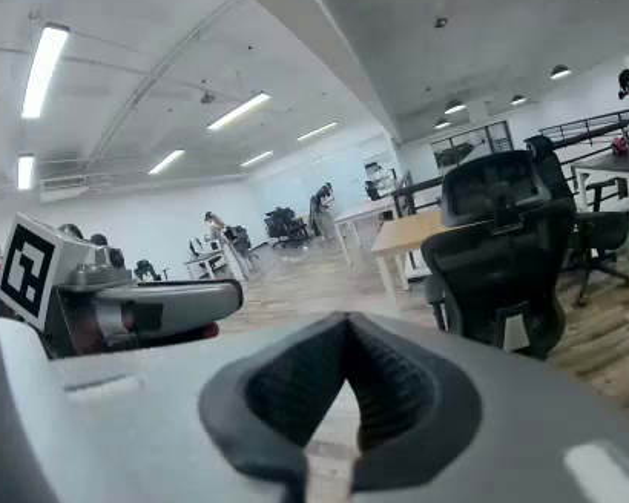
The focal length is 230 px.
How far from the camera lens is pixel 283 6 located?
0.720 meters

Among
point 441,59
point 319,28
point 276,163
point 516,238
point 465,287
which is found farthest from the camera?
point 276,163

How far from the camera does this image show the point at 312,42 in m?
1.064

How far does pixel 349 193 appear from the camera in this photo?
628.7 centimetres

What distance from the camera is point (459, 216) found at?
1.993ft

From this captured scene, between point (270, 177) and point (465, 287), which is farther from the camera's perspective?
point (270, 177)

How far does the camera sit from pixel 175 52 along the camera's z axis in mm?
1966

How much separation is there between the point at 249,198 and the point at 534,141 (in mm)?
7740

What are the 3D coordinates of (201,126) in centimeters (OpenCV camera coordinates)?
(-273.4, -276.9, 469.4)

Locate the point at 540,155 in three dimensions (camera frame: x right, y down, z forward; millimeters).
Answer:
(1595, -598, 1077)

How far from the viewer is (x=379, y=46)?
117.48 inches

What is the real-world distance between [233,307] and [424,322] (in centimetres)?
199.7

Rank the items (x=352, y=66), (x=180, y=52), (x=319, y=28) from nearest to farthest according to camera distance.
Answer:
(x=319, y=28) → (x=352, y=66) → (x=180, y=52)

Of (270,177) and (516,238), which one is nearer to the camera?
(516,238)

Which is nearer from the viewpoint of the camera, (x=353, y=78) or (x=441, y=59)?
(x=353, y=78)

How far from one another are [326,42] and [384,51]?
3353 mm

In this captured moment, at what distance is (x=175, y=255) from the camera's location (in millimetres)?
5918

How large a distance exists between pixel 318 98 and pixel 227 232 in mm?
4049

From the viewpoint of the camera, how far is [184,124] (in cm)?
434.0

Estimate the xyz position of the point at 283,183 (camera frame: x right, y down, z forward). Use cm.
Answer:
(-99.0, -203.8, 682.7)

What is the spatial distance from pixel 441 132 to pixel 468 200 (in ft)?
21.913

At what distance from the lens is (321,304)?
2.946 metres

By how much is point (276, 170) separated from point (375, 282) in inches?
202.39
